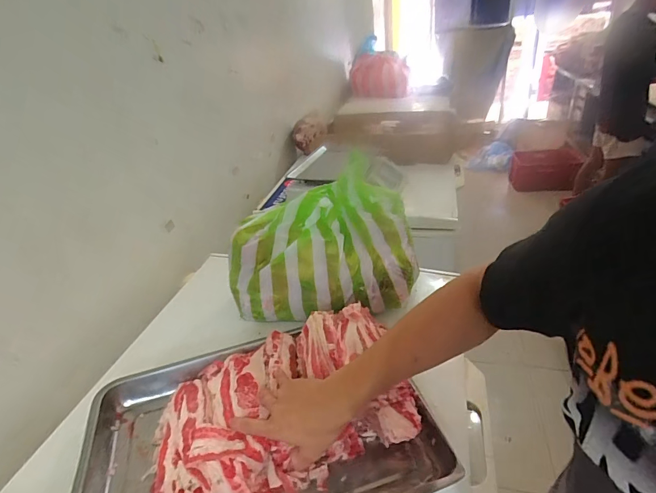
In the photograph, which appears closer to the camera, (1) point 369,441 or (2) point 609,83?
(1) point 369,441

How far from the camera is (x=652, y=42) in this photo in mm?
1850

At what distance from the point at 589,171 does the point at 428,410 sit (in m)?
2.38

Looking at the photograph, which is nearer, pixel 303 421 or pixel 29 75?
pixel 303 421

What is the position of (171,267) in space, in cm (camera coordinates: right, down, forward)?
(-40.2, 5.3, 99.3)

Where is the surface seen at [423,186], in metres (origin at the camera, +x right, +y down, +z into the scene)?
(0.331, -0.209, 1.341)

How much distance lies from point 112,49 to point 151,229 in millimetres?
406

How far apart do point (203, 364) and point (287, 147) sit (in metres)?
1.09

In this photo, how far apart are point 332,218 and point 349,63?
220.5 cm

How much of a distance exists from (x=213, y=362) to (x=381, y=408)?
30.5 centimetres

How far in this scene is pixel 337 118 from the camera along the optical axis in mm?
1546

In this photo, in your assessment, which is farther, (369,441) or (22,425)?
(22,425)

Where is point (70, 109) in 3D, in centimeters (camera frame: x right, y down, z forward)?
(-62.7, -33.2, 94.1)

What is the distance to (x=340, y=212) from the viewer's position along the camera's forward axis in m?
0.79

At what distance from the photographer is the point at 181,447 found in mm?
554

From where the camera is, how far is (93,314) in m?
0.80

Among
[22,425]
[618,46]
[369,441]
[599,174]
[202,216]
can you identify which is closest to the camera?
[369,441]

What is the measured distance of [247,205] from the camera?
4.467 feet

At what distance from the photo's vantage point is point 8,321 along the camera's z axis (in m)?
0.64

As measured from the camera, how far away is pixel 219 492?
49.8 cm

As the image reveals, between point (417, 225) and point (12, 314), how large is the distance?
37.53 inches

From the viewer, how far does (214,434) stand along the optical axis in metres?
0.53

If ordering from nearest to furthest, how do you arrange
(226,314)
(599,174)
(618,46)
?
(226,314)
(618,46)
(599,174)
